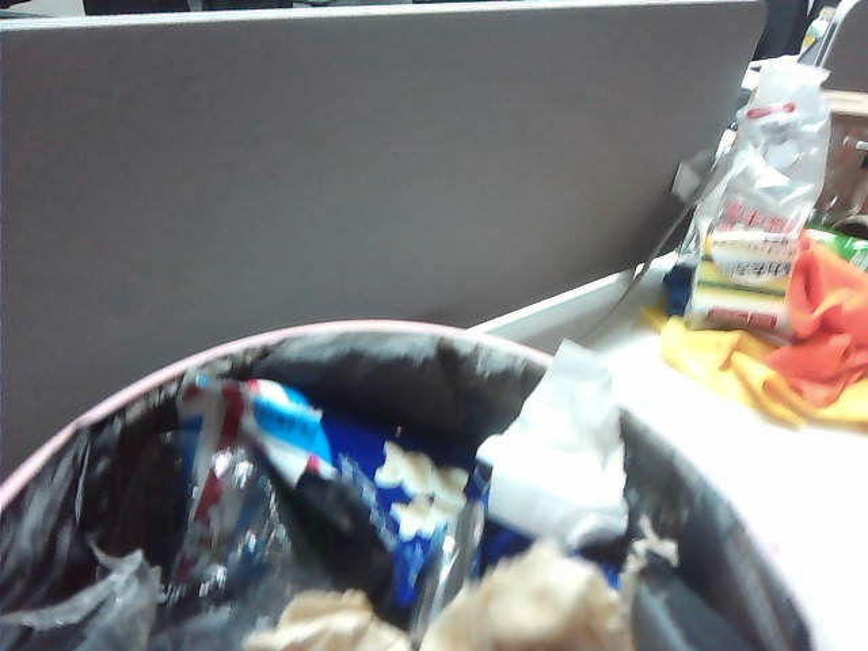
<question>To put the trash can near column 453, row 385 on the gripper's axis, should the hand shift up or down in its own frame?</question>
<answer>down</answer>
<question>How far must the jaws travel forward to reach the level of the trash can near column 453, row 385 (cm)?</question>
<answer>15.5 cm</answer>
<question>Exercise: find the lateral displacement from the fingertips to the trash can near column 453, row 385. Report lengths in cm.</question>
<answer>right: 1.1 cm</answer>
